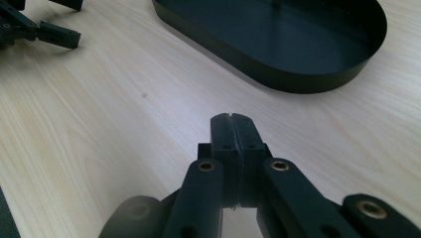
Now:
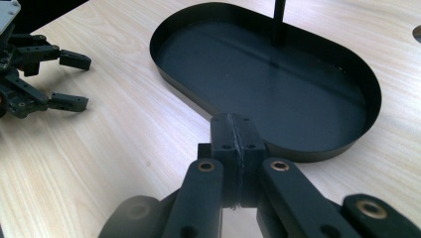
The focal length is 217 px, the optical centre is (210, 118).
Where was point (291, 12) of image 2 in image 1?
out of view
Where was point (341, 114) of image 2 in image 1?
[343, 51]
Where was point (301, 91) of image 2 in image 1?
[304, 30]
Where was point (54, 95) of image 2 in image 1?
[42, 23]
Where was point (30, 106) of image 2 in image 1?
[16, 31]
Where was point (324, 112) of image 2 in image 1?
[326, 49]
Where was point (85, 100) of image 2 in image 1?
[77, 34]
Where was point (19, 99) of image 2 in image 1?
[2, 21]
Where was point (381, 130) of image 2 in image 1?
[383, 65]
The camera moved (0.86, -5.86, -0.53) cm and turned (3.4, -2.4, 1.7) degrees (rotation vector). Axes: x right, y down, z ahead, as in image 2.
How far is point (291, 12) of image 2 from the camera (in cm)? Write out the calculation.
Same point in image 1: out of view, so can't triangulate
Estimated depth ≈ 34.2 cm
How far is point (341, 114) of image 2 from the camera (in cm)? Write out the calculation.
Same point in image 1: (343, 51)
Lens distortion: small
Without the rotation = (343, 51) rotated by (-3.4, 2.4, -1.7) degrees = (352, 59)
Parallax in y = 59 - 114 = -55 px
Pixels from centre = 59 - 118 = -59 px
Depth = (focal length * move down - pixels from centre * move ahead) / parallax = (217 * (-5.86) - (-59) * (-0.53)) / (-55) = (-1271.62 - 31.27) / (-55) = -1302.89 / (-55) = 23.7 cm
